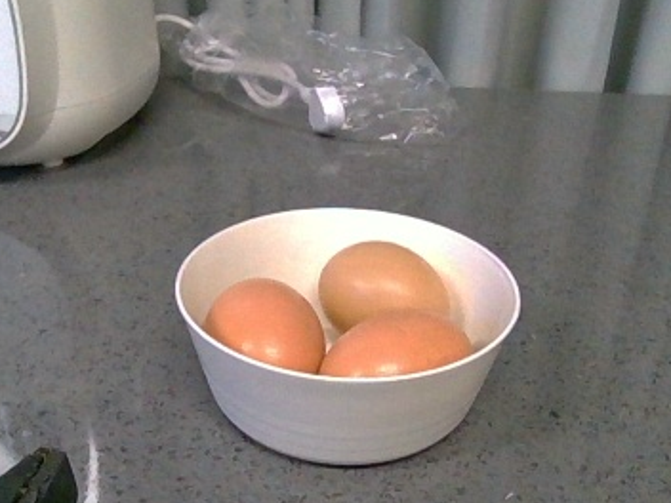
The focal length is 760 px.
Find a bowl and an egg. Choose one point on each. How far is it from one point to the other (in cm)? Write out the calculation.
Bowl: at (315, 418), depth: about 23.2 cm
Egg: at (260, 317), depth: about 25.7 cm
Gap across the image: about 3.5 cm
Depth gap = 25.7 - 23.2 = 2.5 cm
Straight-line distance = sqrt(gap across the image^2 + depth gap^2) = sqrt(3.5^2 + 2.5^2) = 4.3 cm
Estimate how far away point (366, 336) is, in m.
0.246
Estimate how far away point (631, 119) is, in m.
0.602
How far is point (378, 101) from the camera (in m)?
0.532
